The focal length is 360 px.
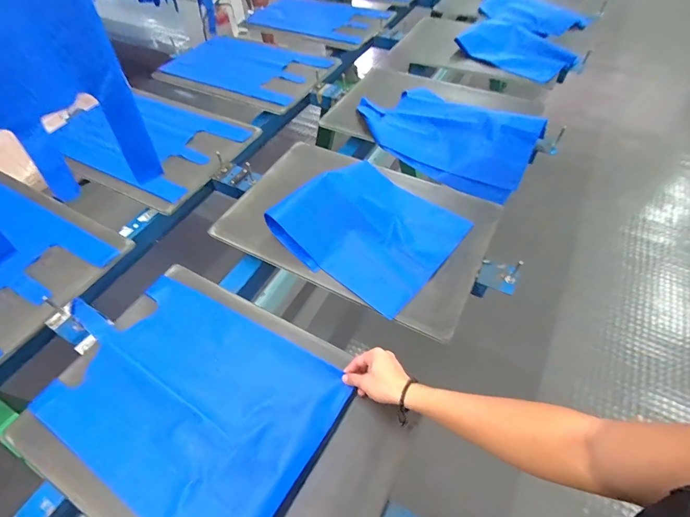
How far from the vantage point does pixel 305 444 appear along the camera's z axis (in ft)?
1.967

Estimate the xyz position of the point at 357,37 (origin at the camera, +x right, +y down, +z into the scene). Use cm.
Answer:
(5.2, -94.0, 153.7)

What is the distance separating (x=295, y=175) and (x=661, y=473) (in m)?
0.923

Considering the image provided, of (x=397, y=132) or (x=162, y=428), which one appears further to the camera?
(x=397, y=132)

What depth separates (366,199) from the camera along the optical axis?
0.856m

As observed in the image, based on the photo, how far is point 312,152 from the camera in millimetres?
1032

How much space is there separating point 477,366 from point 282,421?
3.821 feet

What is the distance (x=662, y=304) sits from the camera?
1.609 metres

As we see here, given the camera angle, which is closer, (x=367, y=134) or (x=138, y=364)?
(x=138, y=364)

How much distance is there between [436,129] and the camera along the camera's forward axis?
1032 millimetres

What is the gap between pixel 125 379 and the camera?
0.643 metres

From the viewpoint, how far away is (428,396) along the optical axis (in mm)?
516

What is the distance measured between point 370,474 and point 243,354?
30.1cm

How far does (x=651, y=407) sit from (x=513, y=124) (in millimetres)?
1207

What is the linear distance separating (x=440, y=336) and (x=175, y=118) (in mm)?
1055

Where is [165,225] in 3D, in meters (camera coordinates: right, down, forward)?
(-0.519, -0.094, 1.045)

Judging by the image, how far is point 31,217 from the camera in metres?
0.942

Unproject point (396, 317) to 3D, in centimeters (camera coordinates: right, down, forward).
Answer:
(10.1, 11.7, 71.5)

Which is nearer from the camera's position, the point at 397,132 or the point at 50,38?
the point at 50,38

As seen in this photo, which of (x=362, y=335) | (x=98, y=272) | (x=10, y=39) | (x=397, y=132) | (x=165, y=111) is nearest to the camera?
(x=10, y=39)

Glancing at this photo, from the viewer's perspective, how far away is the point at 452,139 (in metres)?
1.012

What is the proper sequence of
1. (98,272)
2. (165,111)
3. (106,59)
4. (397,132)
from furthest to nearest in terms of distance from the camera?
(165,111)
(397,132)
(98,272)
(106,59)

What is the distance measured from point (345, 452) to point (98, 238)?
75.3 cm
